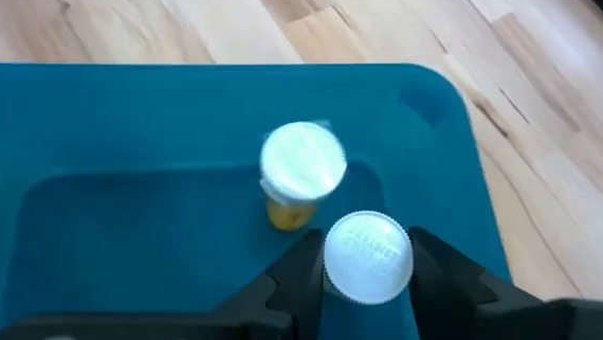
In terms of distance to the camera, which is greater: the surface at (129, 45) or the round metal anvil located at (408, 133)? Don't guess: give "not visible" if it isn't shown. not visible
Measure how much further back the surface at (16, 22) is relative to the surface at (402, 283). It's 3.6 inches deeper.
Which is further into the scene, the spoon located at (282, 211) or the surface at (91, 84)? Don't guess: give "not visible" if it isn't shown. not visible
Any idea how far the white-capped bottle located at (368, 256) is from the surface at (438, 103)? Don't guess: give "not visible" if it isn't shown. About 2.5 inches, straight-line.
